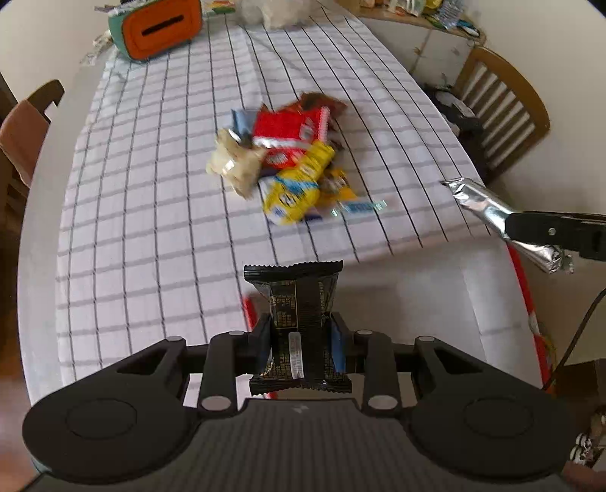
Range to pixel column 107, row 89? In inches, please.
16.3 inches
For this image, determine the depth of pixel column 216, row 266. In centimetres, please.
31.3 centimetres
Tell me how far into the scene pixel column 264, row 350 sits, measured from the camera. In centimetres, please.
10.7 centimetres
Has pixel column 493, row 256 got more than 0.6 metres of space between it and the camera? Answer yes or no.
No
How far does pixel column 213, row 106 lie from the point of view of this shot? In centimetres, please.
40.7 centimetres
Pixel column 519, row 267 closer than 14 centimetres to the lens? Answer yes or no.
No
